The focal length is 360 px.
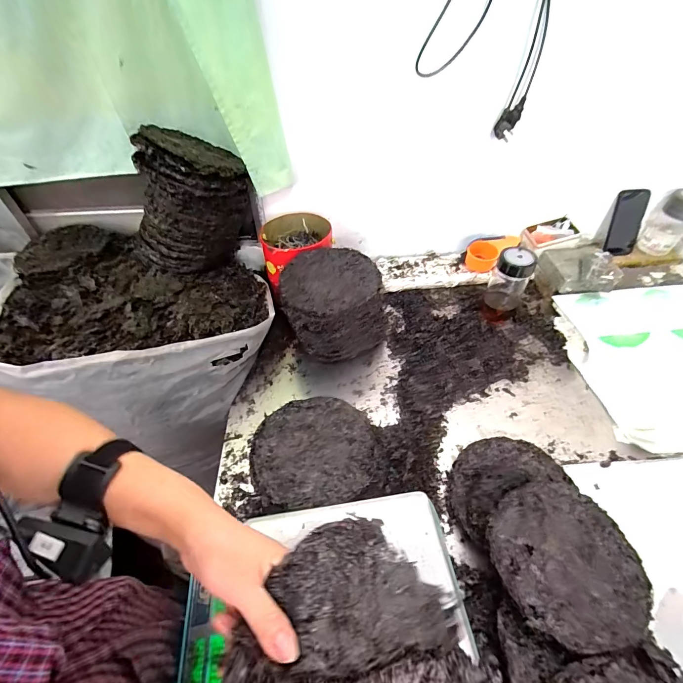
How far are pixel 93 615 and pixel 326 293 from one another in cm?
53.1

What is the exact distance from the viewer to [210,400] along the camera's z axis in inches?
27.85

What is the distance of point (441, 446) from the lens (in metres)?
0.680

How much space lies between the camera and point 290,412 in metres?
0.657

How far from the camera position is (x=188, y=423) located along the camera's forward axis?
0.689 meters

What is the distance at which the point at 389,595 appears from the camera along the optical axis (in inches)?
10.26

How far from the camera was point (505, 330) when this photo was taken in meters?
0.878

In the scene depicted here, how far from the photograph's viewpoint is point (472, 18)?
0.672 meters

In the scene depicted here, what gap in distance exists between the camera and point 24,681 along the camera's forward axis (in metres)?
0.209

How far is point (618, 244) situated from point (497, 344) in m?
0.537

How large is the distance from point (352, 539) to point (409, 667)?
91mm

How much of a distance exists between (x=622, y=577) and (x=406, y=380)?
1.438 ft

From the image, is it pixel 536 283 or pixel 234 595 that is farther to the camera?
pixel 536 283

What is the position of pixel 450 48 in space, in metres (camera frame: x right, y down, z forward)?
(0.217, -0.582, 0.710)

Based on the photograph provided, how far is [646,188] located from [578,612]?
101.8 cm

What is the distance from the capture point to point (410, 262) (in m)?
0.998

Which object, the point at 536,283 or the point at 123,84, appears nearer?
the point at 123,84

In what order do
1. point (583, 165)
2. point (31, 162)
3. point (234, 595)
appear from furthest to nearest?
1. point (583, 165)
2. point (31, 162)
3. point (234, 595)

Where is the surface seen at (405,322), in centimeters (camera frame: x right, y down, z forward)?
(15.8, -4.6, 88.9)

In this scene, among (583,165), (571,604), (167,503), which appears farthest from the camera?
(583,165)

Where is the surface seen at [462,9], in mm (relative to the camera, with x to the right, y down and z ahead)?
(222, -607, 653)

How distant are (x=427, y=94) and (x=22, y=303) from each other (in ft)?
3.048
